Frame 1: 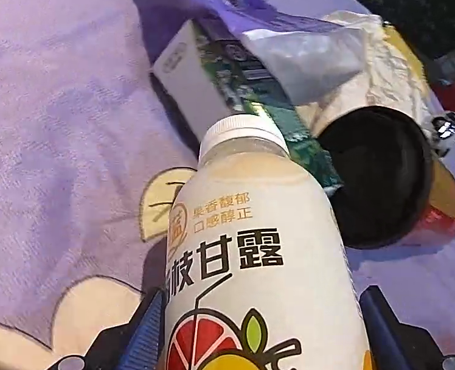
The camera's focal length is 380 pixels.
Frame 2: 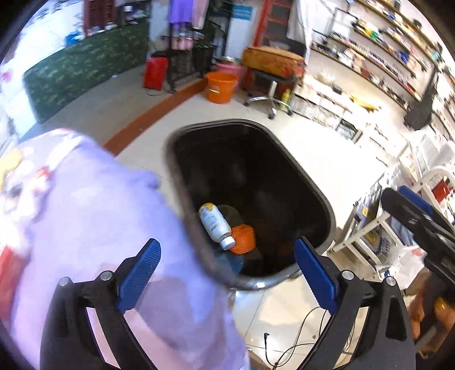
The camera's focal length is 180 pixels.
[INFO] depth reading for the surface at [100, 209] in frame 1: 16 centimetres
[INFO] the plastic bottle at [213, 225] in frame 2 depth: 43 centimetres
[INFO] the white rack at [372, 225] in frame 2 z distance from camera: 53 centimetres
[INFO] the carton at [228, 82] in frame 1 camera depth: 18 centimetres
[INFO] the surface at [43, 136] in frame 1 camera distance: 16 centimetres
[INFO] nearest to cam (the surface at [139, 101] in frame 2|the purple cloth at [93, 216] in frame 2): the purple cloth at [93, 216] in frame 2
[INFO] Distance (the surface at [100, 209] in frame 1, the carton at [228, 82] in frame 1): 9 centimetres
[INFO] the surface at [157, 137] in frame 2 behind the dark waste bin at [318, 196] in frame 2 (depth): 91 centimetres
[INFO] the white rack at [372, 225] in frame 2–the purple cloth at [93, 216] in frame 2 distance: 84 centimetres
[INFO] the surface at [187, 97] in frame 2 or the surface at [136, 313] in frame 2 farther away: the surface at [187, 97] in frame 2
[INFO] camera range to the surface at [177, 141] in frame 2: 30 centimetres
